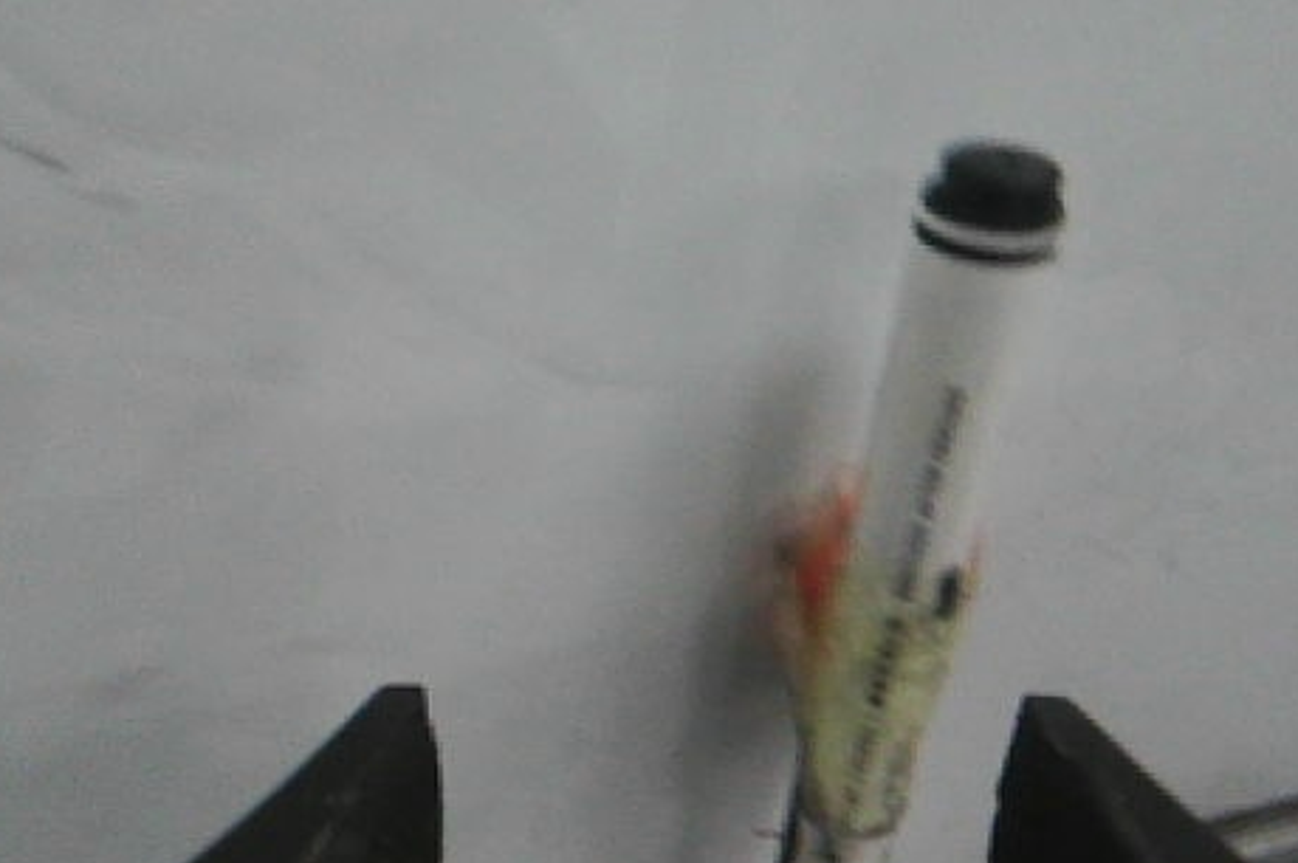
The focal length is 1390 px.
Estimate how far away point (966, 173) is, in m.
0.141
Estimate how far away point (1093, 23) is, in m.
0.166
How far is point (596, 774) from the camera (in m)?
0.205
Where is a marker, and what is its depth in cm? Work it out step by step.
Location: (870, 666)
Endpoints: (838, 559), (971, 596)
Size in the image = sqrt((971 - 838)^2 + (596 - 559)^2) = 138 px
Actual size: about 1.6 cm
Distance = focal length * actual size / size in the image = 1390 * 1.6 / 138 = 16.1 cm
